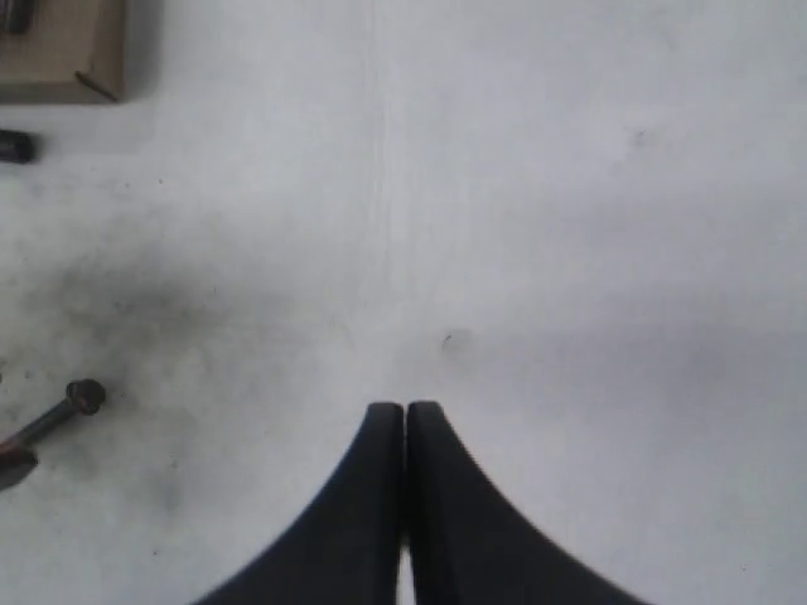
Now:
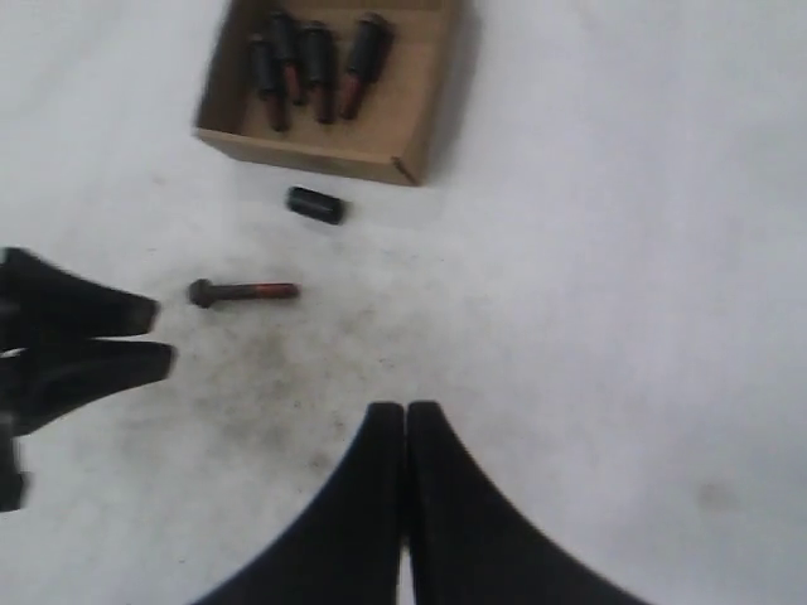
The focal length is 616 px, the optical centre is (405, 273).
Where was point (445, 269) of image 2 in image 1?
[168, 192]
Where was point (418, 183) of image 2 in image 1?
[119, 99]
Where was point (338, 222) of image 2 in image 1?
[30, 160]
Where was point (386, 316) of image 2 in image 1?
[112, 257]
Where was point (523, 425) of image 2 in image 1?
[280, 335]
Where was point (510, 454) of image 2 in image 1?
[272, 367]
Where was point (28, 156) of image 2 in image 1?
out of view
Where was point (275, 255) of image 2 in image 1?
out of view
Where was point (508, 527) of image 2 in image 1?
on the gripper
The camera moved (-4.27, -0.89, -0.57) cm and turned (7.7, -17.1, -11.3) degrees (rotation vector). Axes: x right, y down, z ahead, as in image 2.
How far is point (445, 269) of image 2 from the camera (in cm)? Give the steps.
In image 1: (168, 192)
Lens distortion: small
Without the rotation = (168, 192) rotated by (-7.7, 17.1, 11.3) degrees = (374, 254)
Shift in x = 374 - 445 = -71 px
Pixels from centre = 374 - 405 = -31 px
Depth = (focal length × move right - pixels from centre × move ahead) / shift = (616 × (-4.27) - (-31) × (-0.57)) / (-71) = (-2630.32 - 17.67) / (-71) = -2647.99 / (-71) = 37.3 cm
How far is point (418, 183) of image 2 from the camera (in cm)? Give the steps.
In image 1: (119, 99)
Lens distortion: small
Without the rotation = (119, 99) rotated by (-7.7, 17.1, 11.3) degrees = (352, 166)
Shift in x = 352 - 418 = -66 px
Pixels from centre = 352 - 405 = -53 px
Depth = (focal length × move right - pixels from centre × move ahead) / shift = (616 × (-4.27) - (-53) × (-0.57)) / (-66) = (-2630.32 - 30.21) / (-66) = -2660.53 / (-66) = 40.3 cm
